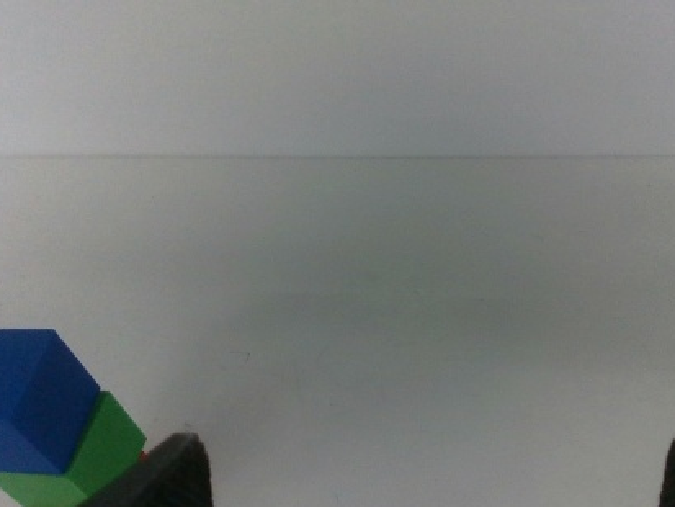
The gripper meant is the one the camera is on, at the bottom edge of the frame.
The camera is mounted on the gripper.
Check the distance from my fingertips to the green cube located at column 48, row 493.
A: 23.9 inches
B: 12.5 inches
B: 12.5 inches
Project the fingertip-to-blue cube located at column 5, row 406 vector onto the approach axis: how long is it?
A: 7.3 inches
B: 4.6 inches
A: 7.3 inches
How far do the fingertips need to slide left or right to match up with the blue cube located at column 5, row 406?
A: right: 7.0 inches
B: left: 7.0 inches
B: left: 7.0 inches
